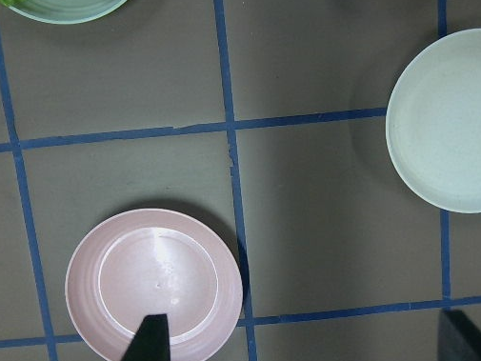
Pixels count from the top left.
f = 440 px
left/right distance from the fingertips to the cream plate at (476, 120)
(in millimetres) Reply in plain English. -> Seen from the wrist camera, the cream plate at (476, 120) is offset from the fingertips by 227 mm to the right.
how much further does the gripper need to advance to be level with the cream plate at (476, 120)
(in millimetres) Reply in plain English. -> The cream plate at (476, 120) lies ahead of the gripper tips, along the gripper axis, by 349 mm.
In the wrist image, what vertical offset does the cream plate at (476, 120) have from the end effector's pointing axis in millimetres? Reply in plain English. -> To line the gripper up with the cream plate at (476, 120) in its own frame, it must move 70 mm up.
